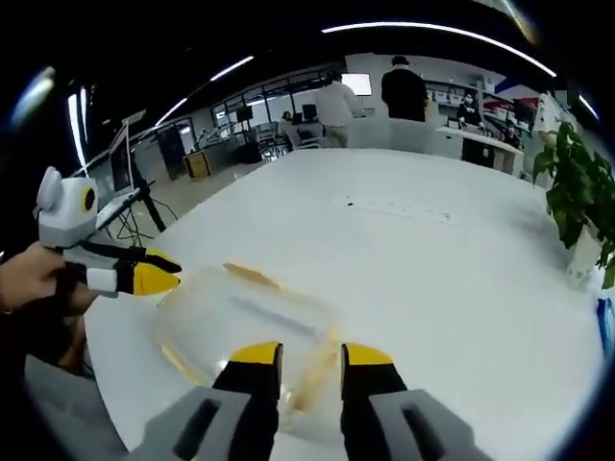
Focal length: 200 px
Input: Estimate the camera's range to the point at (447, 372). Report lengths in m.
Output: about 0.135m
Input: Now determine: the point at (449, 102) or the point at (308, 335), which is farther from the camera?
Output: the point at (449, 102)
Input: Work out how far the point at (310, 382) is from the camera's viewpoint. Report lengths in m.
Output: about 0.161m
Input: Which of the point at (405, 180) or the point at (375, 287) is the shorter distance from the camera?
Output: the point at (375, 287)
